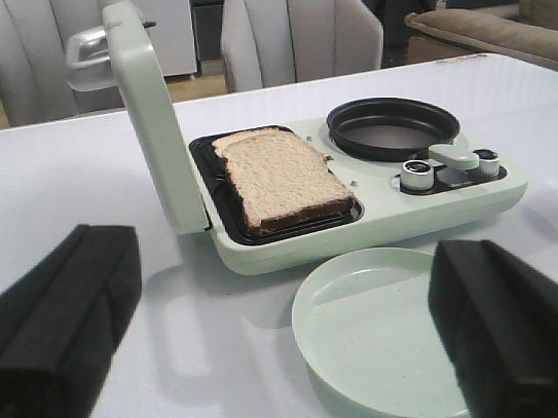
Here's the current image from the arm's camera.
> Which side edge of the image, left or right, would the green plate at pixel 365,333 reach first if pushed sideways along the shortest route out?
Right
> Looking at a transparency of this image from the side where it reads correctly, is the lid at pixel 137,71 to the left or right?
Left
